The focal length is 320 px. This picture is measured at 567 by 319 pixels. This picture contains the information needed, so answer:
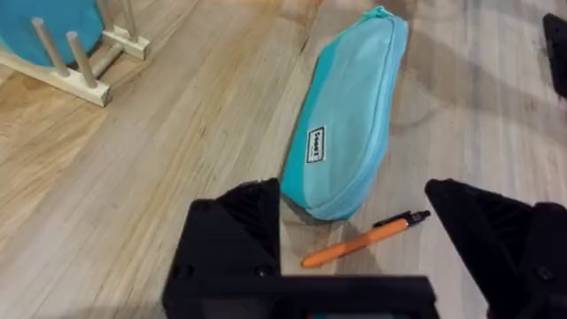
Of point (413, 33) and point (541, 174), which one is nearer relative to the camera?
point (541, 174)

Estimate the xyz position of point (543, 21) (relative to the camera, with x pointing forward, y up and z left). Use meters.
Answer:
(0.584, 0.255, -0.475)

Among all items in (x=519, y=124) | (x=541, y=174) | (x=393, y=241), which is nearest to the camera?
(x=393, y=241)

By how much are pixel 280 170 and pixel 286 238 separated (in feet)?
0.217

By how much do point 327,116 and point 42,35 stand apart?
22.9cm

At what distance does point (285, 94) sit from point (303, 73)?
4.2 centimetres

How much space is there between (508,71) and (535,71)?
5.8cm

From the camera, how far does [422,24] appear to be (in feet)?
1.587

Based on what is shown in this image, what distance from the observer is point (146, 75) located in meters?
0.322

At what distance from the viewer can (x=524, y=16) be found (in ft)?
1.891

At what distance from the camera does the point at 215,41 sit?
1.198ft

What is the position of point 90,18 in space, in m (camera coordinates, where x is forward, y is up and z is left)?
(0.296, 0.133, 0.175)

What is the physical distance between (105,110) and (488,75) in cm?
50.0

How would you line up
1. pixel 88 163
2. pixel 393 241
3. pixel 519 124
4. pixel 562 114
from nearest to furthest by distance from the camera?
pixel 88 163
pixel 393 241
pixel 519 124
pixel 562 114

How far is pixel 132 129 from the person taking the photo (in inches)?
11.53

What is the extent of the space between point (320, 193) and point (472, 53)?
38.8 centimetres

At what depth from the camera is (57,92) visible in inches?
11.42

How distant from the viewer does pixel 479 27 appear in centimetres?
52.2

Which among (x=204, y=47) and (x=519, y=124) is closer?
(x=204, y=47)

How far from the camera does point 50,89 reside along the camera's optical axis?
0.290 metres

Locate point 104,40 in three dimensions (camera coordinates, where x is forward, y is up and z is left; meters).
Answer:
(0.320, 0.121, 0.176)

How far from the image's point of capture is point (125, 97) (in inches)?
12.03

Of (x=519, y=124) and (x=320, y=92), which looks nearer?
(x=320, y=92)
